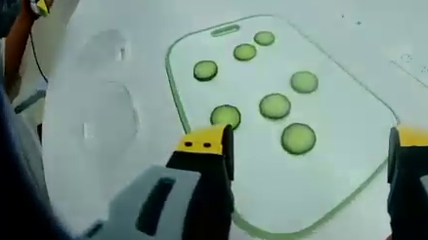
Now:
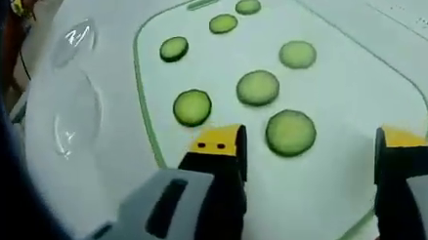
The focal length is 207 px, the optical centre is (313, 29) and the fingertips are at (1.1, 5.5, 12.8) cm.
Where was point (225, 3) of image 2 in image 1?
[244, 32]
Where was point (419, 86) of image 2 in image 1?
[396, 112]
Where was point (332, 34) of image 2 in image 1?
[331, 67]
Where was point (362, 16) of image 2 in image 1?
[356, 51]
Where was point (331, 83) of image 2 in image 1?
[328, 105]
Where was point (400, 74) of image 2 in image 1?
[382, 102]
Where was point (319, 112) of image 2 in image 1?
[319, 125]
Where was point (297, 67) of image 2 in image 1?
[303, 92]
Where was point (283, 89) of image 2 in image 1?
[294, 108]
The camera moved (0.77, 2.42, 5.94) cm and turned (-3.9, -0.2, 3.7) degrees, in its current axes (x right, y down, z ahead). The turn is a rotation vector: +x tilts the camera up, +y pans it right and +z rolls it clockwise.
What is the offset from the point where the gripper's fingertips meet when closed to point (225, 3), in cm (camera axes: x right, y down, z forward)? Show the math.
Same point in image 1: (244, 32)
Lens distortion: too large to triangulate
Estimated depth ≈ 23.9 cm
Right of the camera ≈ -11.0 cm
Down from the camera ≈ -3.3 cm
From the fingertips = (right, down, depth) − fingertips = (-11.0, -3.3, 23.9) − (1.1, 5.5, 12.8) = (-12.1, -8.8, 11.1) cm
Between the fingers? no
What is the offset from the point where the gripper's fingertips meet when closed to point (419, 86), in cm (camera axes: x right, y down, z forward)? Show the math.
Same point in image 1: (396, 112)
Lens distortion: large, but it has little effect on this depth
With the camera's turn undone = (396, 112) rotated by (3.9, 0.2, -3.7) degrees = (399, 91)
Shift in x = 399 − 419 = -20 px
Pixels from centre = 399 − 313 = 86 px
Depth = (focal length × move right − pixels from centre × move ahead) ÷ shift = (207 × 0.77 − 86 × 5.94) ÷ (-20) = (159.39 − 510.84) ÷ (-20) = -351.45 ÷ (-20) = 17.6 cm
Right of the camera ≈ 10.2 cm
Down from the camera ≈ 5.5 cm
From the fingertips = (right, down, depth) − fingertips = (10.2, 5.5, 17.6) − (1.1, 5.5, 12.8) = (9.1, 0.0, 4.8) cm
Between the fingers? no
